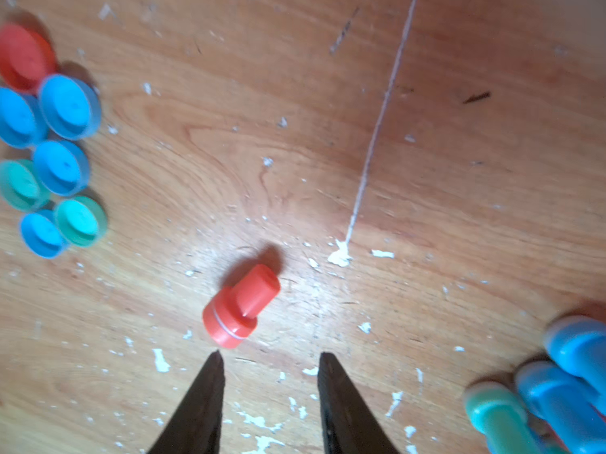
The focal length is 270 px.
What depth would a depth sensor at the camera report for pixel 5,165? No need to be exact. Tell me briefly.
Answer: It's about 125 millimetres away.
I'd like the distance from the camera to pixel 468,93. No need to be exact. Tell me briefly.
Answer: The depth is 114 millimetres.
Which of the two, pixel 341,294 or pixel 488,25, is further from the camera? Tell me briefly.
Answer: It would be pixel 341,294.
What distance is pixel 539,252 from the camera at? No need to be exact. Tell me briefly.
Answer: Maybe 137 millimetres.
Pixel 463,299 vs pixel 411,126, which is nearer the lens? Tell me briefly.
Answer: pixel 411,126
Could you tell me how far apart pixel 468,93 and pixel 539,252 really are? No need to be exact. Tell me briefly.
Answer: Roughly 76 millimetres.
